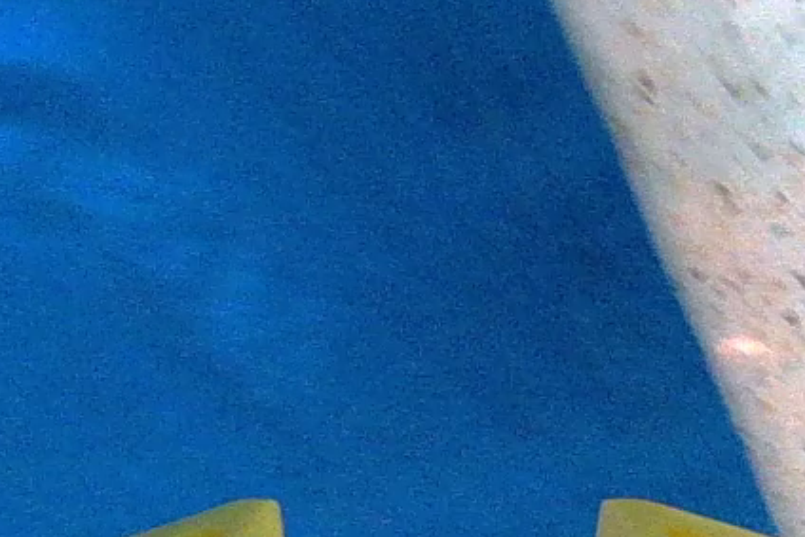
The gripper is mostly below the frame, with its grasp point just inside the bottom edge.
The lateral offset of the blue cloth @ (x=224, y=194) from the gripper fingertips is 4.1 centimetres left.
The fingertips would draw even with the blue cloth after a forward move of 6.5 centimetres.
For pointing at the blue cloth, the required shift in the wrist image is up.
